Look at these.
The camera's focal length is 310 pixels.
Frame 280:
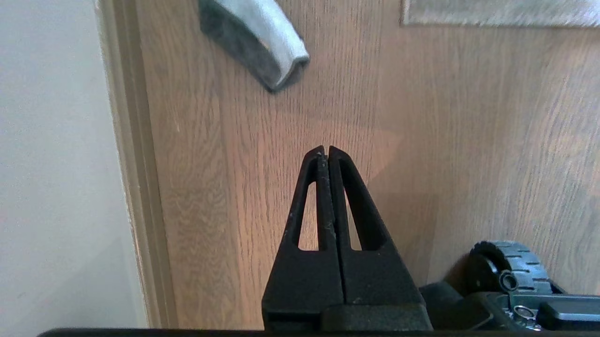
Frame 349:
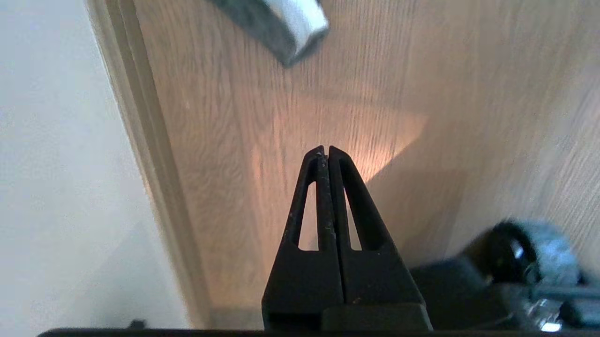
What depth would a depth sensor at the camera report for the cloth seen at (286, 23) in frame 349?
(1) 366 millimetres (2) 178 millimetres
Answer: (1)
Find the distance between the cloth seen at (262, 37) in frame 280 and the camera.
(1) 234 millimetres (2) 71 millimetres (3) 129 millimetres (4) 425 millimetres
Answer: (4)
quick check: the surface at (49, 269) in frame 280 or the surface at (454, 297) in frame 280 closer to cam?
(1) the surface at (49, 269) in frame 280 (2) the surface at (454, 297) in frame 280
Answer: (1)
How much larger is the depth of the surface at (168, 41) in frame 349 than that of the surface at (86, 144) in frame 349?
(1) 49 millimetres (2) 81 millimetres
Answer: (2)
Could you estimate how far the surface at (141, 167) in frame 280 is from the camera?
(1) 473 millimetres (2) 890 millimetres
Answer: (1)
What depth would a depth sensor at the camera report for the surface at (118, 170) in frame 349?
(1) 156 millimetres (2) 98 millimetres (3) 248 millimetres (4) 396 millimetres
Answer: (4)
